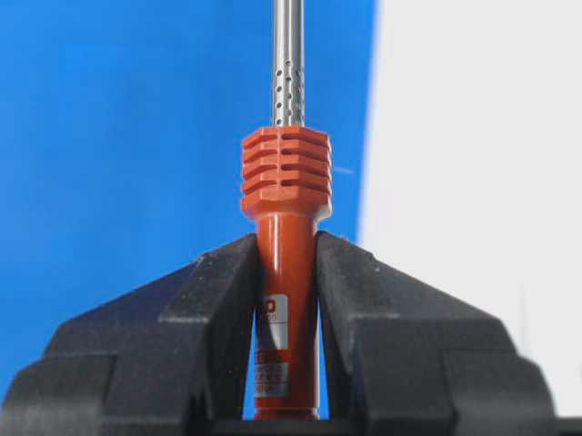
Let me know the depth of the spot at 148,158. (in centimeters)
Approx. 31.4 centimeters.

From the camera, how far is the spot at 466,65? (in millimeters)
Approx. 319 millimeters.

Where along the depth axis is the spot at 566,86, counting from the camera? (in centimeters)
Approx. 30.0 centimeters.

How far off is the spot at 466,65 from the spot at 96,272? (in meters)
Approx. 0.224 meters.

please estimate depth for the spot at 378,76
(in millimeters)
Approx. 328 millimeters.

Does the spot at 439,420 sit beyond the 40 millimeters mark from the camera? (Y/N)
Y.

